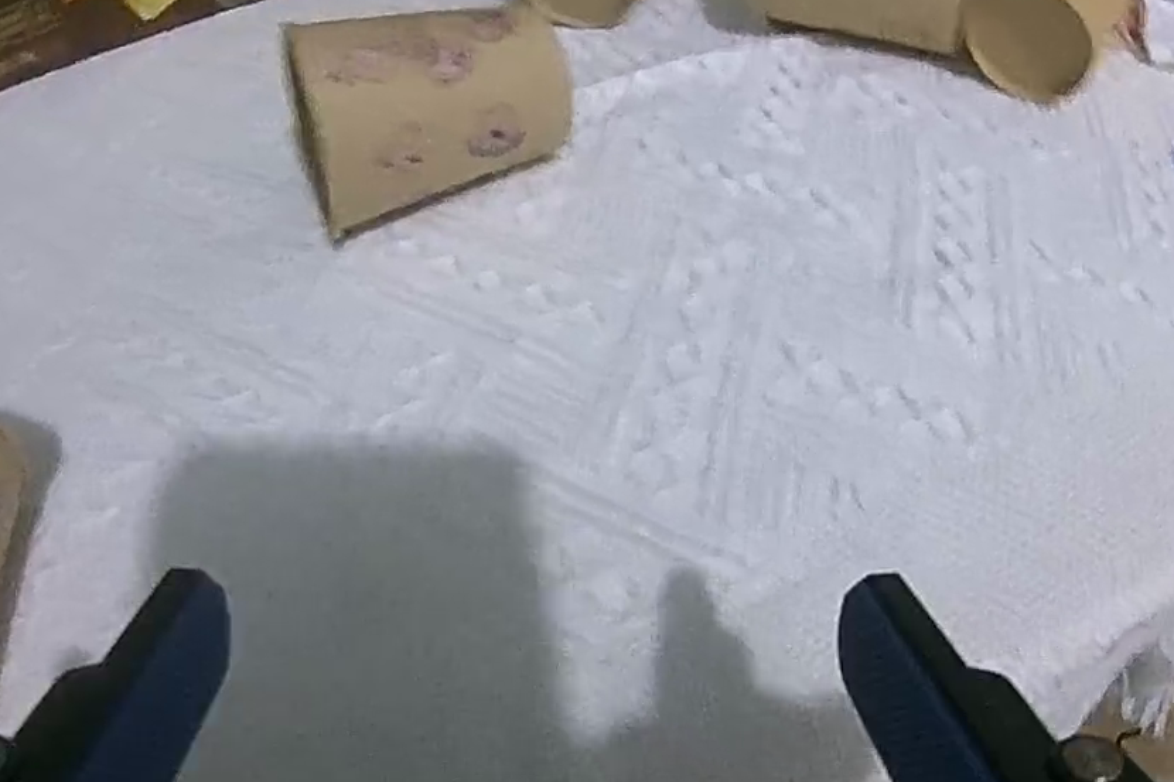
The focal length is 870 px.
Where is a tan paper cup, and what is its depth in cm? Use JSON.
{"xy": [409, 108], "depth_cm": 24.9}
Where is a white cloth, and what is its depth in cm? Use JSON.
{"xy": [533, 478], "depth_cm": 20.7}
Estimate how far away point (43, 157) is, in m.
0.379
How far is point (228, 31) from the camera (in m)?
0.447
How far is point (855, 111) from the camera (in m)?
0.297
